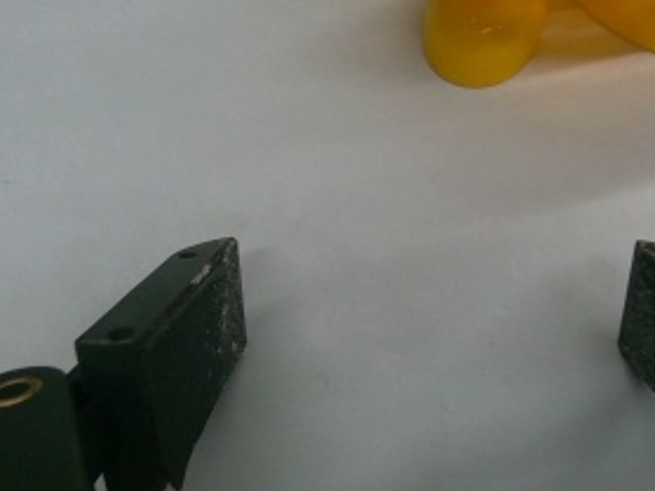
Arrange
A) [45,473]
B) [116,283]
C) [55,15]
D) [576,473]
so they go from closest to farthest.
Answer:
[45,473], [576,473], [116,283], [55,15]

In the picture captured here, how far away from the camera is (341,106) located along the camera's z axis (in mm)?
133

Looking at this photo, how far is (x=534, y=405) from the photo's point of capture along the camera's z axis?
93mm

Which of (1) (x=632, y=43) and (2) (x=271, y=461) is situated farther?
(1) (x=632, y=43)

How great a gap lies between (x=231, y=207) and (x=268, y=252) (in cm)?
1.5

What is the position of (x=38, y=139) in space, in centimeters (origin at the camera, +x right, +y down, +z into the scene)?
(-7.2, -2.7, 13.6)

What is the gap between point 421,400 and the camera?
0.314ft

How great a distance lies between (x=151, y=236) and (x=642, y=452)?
109mm

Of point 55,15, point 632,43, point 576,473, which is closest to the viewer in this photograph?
point 576,473

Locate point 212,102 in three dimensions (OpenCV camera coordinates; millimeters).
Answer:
(-30, -38, 137)

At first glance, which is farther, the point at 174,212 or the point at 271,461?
the point at 174,212

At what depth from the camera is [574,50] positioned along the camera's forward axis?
0.136 metres

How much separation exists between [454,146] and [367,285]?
0.043 meters

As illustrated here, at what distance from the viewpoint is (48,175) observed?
5.14 inches

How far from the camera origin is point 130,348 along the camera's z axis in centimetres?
6.3

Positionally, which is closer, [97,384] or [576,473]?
[97,384]

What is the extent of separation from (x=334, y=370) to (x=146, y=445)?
0.135 feet

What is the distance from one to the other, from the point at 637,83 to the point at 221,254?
0.118m

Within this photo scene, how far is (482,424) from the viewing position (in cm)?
9.2

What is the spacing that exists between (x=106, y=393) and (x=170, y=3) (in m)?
0.132

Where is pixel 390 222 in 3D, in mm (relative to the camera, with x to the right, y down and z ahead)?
(15, -5, 115)

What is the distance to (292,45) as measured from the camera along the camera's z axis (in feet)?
0.477

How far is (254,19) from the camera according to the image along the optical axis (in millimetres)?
152
